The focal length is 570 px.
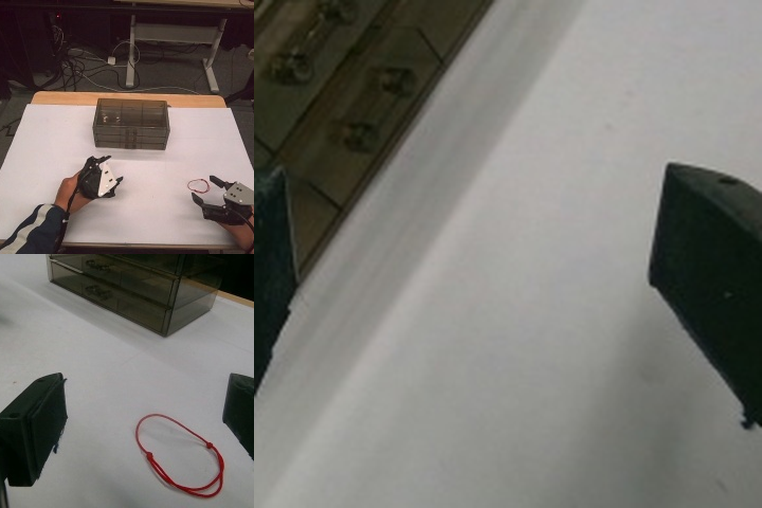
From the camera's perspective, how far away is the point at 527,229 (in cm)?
16.6

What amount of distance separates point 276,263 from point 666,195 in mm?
71

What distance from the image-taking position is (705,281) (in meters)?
0.10

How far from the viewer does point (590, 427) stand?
131mm

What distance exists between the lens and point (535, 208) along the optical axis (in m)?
0.17

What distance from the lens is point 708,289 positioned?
0.309 feet

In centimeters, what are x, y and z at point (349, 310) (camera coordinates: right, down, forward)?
(-5.2, 1.8, 18.1)

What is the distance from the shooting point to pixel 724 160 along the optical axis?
0.492ft

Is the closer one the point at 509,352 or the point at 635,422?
the point at 635,422

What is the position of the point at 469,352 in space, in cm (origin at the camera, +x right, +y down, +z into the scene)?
(-1.1, 2.7, 15.4)

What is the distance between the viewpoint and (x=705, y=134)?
156 millimetres

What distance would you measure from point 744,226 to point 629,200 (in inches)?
2.81

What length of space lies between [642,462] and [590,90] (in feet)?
0.37

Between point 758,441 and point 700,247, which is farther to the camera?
point 758,441

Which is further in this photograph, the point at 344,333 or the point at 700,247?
the point at 344,333

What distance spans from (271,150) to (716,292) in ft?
0.47

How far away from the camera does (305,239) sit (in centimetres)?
19.4

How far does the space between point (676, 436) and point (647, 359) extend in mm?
18

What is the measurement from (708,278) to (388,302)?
0.11m

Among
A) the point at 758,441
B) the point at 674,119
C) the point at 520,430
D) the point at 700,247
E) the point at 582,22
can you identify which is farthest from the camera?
the point at 582,22

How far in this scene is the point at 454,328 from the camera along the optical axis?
6.29 inches

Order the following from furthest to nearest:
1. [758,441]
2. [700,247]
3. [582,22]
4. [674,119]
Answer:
[582,22] > [674,119] > [758,441] > [700,247]

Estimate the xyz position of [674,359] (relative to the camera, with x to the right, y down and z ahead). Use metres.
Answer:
(0.036, 0.023, 0.131)
